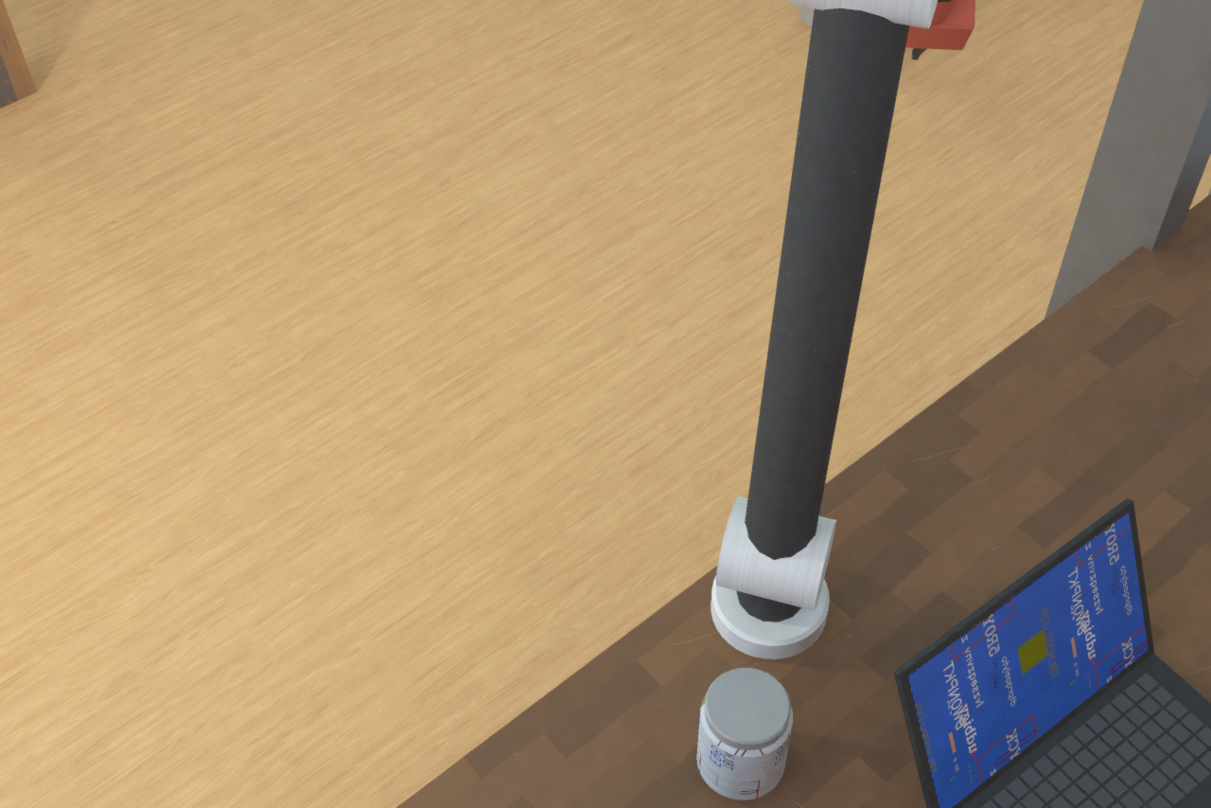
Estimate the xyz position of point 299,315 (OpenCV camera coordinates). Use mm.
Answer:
(-585, -169, 2886)

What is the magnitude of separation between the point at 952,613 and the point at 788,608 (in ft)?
0.63

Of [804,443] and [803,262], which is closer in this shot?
[803,262]

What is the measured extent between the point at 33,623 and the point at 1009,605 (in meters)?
1.68

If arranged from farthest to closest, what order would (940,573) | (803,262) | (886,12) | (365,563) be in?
1. (365,563)
2. (940,573)
3. (803,262)
4. (886,12)

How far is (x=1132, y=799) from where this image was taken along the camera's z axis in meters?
1.45

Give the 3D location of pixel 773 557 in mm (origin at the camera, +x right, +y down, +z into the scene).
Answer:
(164, 151, 1477)

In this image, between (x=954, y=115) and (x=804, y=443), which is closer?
(x=804, y=443)

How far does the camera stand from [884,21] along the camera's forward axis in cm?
107.9

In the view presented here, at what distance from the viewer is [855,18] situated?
1.08m

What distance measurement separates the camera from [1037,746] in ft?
4.89

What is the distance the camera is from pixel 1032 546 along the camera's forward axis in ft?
5.44

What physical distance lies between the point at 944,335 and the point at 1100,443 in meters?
1.10

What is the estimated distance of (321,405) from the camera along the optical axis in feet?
8.99

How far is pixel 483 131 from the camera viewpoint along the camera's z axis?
3.23 m

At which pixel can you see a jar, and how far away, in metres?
[744, 733], 1.388 metres

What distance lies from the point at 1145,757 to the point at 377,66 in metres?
2.42

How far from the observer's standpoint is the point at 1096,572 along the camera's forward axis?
1.47m
